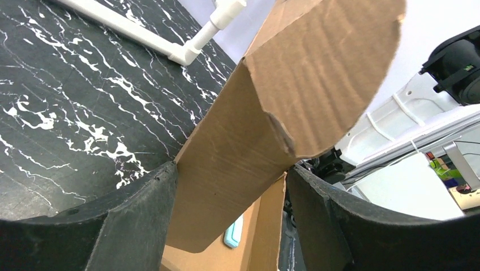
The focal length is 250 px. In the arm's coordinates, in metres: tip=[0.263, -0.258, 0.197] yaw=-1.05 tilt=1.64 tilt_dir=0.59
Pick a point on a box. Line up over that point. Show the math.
Box: at (240, 159)
Where the gripper would land: (107, 249)
Offset right in the picture ≈ -0.008 m (measured parallel to the ground, though from here the point appears right of the landing spot)
Offset up in the picture ≈ -0.008 m (measured parallel to the ground, though from here the point appears above the landing spot)
Picture right, in the arm's axes = (cos(yaw), sin(yaw)) = (cos(-1.05), sin(-1.05)) = (0.498, -0.867)
Picture up, in the arm's axes = (-sin(yaw), cos(yaw)) = (0.867, 0.498)
Move = offset right * picture right + offset up * picture up = -0.008 * (0.498, -0.867) + (-0.008) * (0.867, 0.498) = (-0.011, 0.003) m
Target = tip + move = (0.263, -0.258) + (-0.011, 0.003) = (0.252, -0.255) m
Length of the move = sqrt((-0.011)^2 + 0.003^2) = 0.011 m
Lined up already (within 0.02 m)? 0.011 < 0.02, so yes
